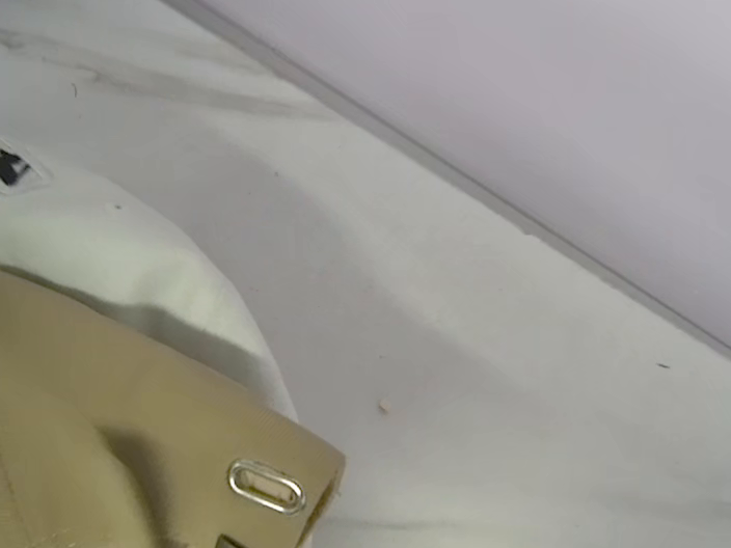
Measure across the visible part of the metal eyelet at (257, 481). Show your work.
True size ≈ 2.4 cm
Opposite edges: (230, 470), (304, 502)
Apparent size = √((304 - 230)² + (502 - 470)²) = 81 px
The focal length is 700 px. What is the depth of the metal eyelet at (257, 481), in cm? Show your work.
Distance = focal length × true size / apparent size = 700 × 2.4 / 81 = 20.7 cm
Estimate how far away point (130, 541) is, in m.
0.215
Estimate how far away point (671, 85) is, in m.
0.317
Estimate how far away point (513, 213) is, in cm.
41.0
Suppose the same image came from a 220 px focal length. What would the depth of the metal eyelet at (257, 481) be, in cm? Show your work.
Distance = focal length × true size / apparent size = 220 × 2.4 / 81 = 6.5 cm
